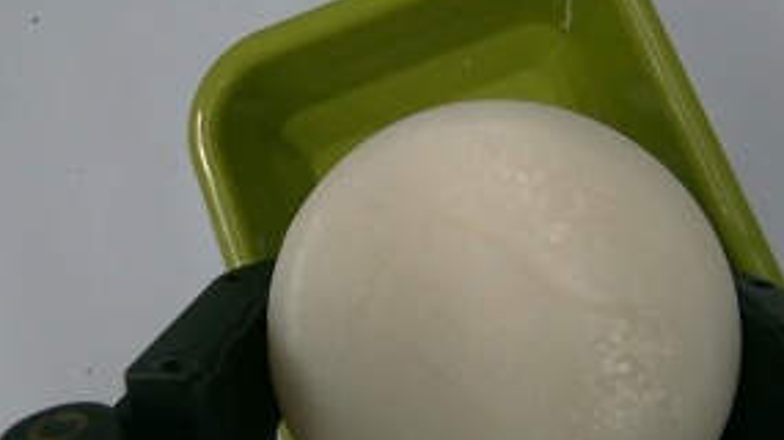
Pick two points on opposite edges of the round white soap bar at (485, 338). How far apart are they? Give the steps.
Actual span ≈ 5.9 cm
Edge pixels: (270, 338), (738, 338)
Span in the image = 738 - 270 = 468 px
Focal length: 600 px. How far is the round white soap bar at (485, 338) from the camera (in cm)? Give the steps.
Depth = focal length × actual span / span in the image = 600 × 5.9 / 468 = 7.6 cm
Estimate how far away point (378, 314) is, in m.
0.072
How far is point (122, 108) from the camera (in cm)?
15.7
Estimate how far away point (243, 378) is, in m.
0.074
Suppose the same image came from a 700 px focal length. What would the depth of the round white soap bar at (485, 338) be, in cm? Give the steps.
Depth = focal length × actual span / span in the image = 700 × 5.9 / 468 = 8.8 cm
